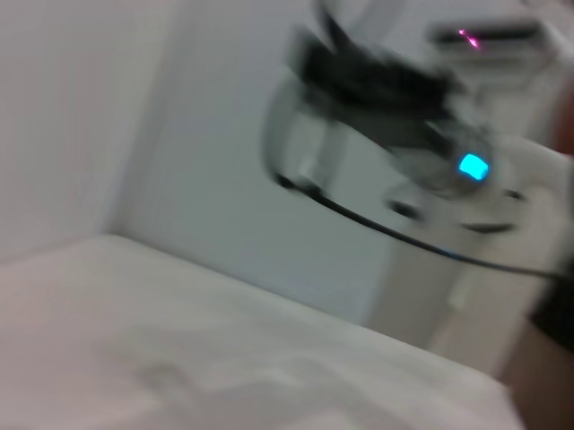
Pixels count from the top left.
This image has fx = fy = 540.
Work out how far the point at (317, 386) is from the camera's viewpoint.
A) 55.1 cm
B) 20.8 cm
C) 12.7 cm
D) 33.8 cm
A
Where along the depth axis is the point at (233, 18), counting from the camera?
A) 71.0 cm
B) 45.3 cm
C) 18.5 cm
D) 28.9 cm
A
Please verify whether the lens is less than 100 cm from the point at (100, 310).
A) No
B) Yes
B
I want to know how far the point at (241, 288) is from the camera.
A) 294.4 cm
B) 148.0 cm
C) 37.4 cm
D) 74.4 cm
D
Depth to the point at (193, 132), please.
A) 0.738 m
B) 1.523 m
A
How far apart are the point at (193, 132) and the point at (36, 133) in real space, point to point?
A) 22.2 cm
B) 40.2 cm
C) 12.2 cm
A
